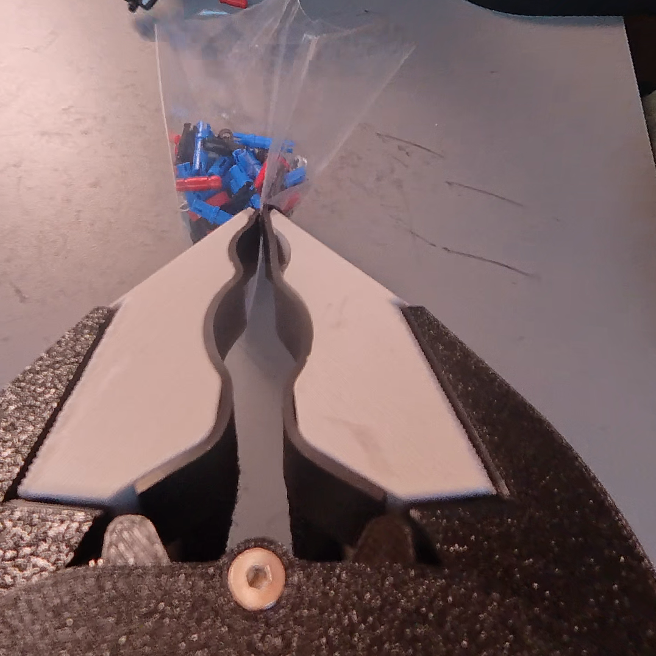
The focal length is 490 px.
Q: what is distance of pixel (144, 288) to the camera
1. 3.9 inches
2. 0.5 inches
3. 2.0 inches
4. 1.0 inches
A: 1.
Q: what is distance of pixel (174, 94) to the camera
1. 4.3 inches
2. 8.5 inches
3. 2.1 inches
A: 2.
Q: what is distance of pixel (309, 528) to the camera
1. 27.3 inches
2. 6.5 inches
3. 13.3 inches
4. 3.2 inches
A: 2.
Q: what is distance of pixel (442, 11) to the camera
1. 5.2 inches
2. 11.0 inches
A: 2.
